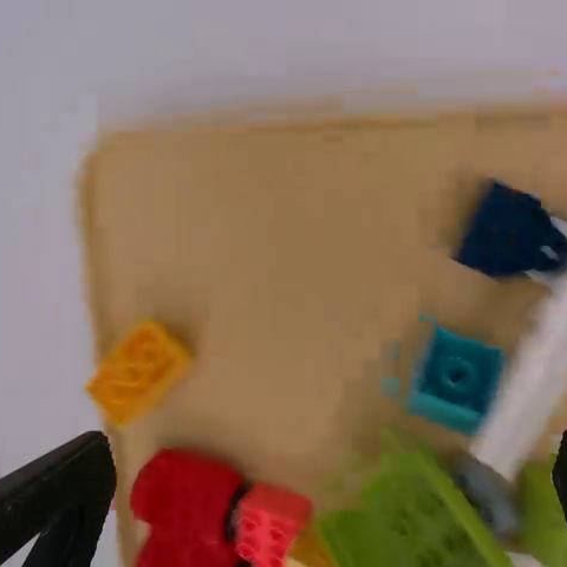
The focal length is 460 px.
In this image, the teal brick located at 457,378 sits on the gripper's right.
Relative to the camera, the teal brick located at 457,378 sits at a depth of 187 millimeters.
Centering the tool tip on the orange brick located at 139,372 calls for a sideways translation of 105 millimeters to the left.
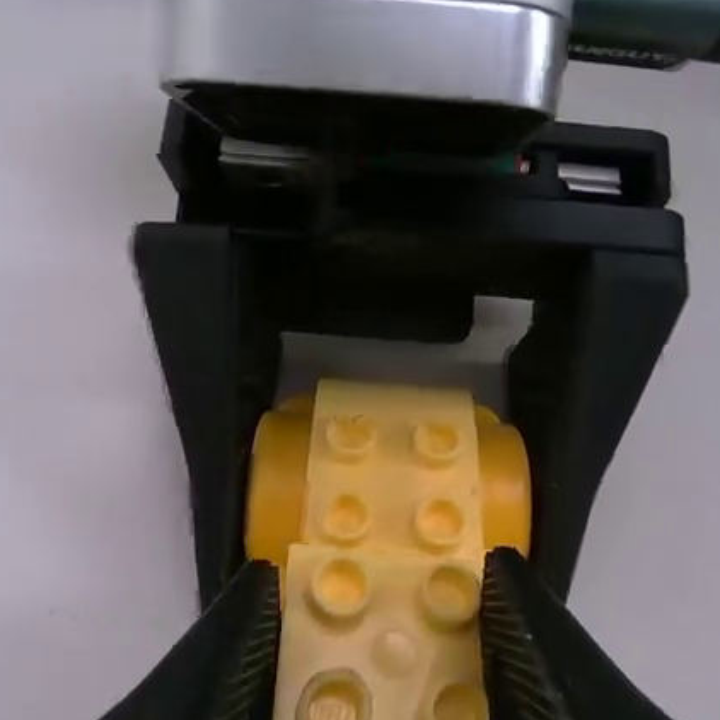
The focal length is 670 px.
Relative to the camera, the studded yellow block located at 393,645 sits at a depth of 98 millimeters.
Centering the tool tip on the studded yellow block located at 393,645 calls for a sideways translation of 2 millimeters to the right.
